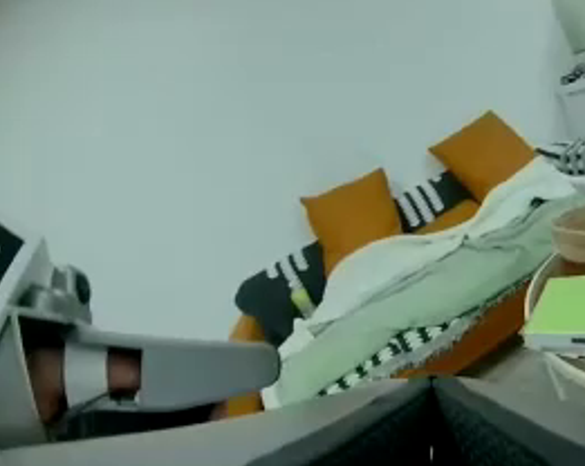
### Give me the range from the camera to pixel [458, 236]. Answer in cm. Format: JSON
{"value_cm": 121.0}

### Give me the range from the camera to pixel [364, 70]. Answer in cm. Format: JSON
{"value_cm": 148.6}

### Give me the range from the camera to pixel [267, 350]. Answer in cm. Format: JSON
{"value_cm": 18.0}

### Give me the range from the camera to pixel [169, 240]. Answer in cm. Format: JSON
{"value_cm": 164.8}

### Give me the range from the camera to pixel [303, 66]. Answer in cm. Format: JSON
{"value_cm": 150.2}

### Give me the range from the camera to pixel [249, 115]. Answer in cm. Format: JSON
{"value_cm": 154.8}

